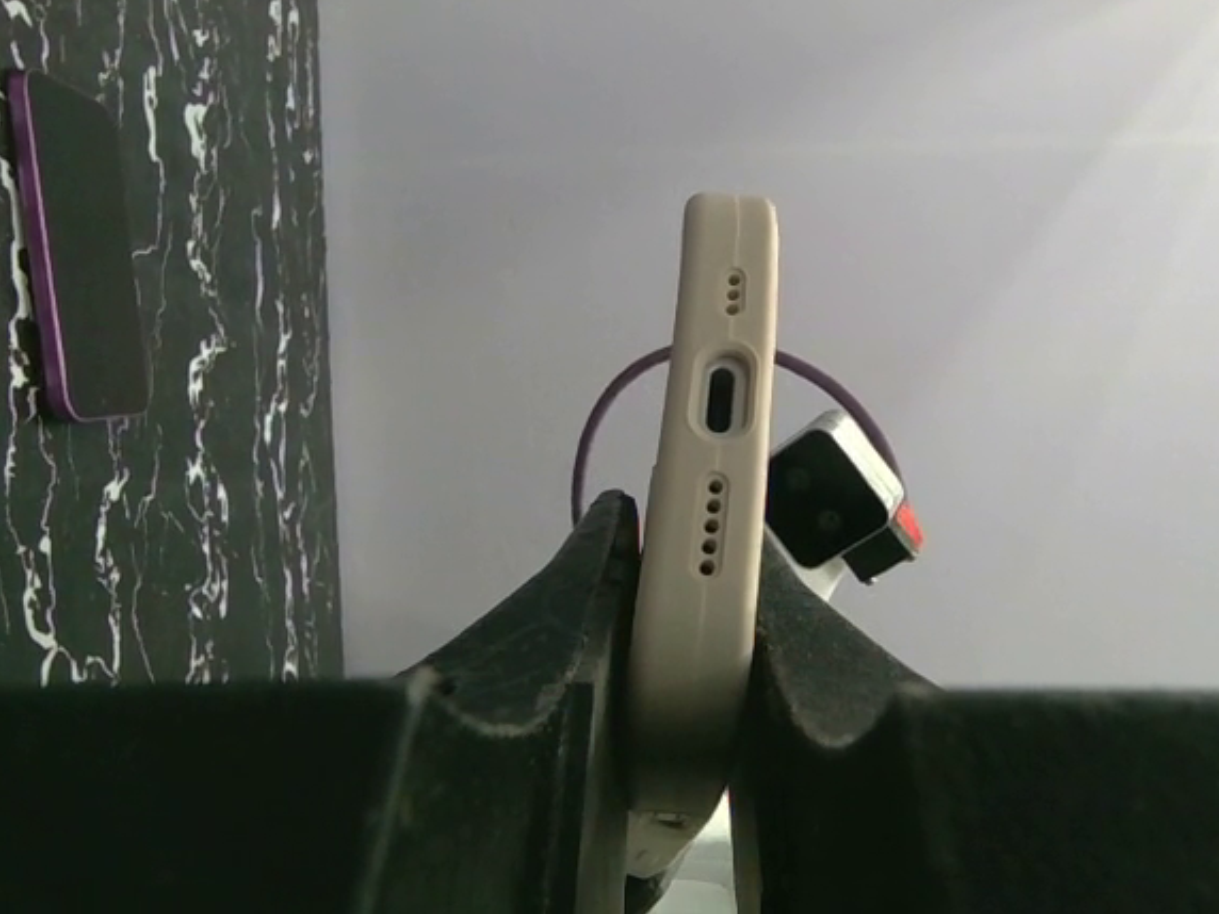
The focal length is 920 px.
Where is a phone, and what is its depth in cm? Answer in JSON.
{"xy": [67, 135], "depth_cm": 39.4}
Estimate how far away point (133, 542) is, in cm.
43.8
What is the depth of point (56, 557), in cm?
37.6
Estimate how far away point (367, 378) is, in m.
0.799
